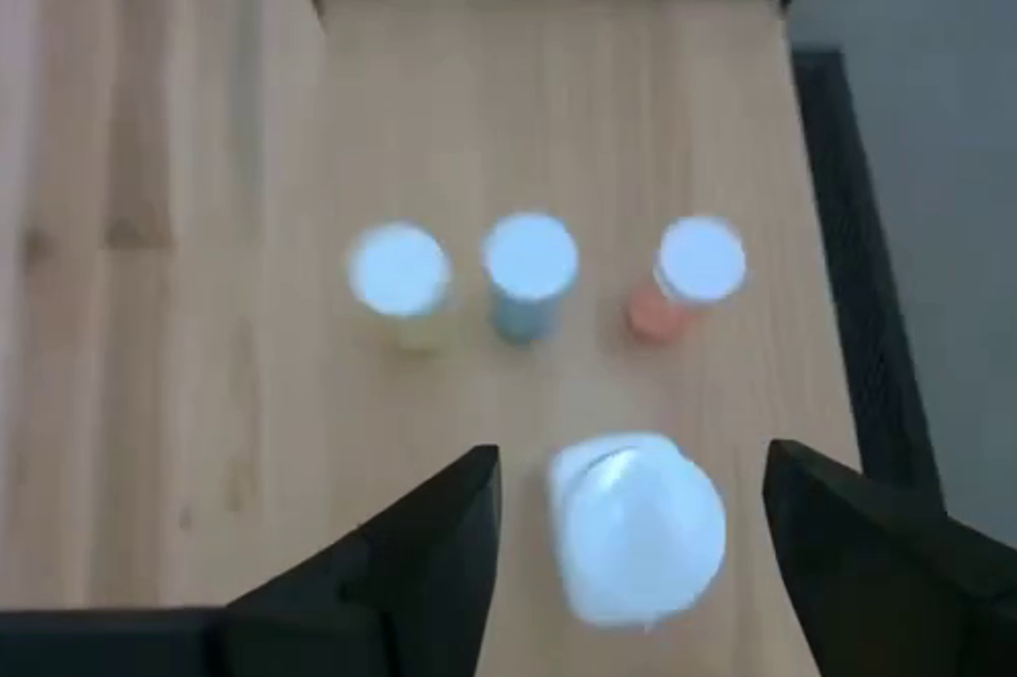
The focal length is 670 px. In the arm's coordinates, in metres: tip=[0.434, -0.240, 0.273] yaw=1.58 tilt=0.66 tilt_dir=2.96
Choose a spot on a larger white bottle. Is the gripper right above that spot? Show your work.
Larger white bottle: pixel (623, 530)
Spot straight below the gripper: (584, 498)
Error right in the image ~ 0.009 m
Error up in the image ~ -0.007 m
Image right, in the arm's axes = (cos(yaw), sin(yaw)) = (cos(1.58), sin(1.58)) = (-0.009, 1.000)
Image up, in the arm's axes = (-sin(yaw), cos(yaw)) = (-1.000, -0.009)
Move = error right * image right + error up * image up = 0.009 * (-0.009, 1.000) + (-0.007) * (-1.000, -0.009) = (0.007, 0.009) m
Target = tip + move = (0.434, -0.240) + (0.007, 0.009) = (0.441, -0.231) m
Length of the move = sqrt(0.007**2 + 0.009**2) = 0.011 m
Lined up (within 0.02 m)? 0.011 < 0.02, so yes
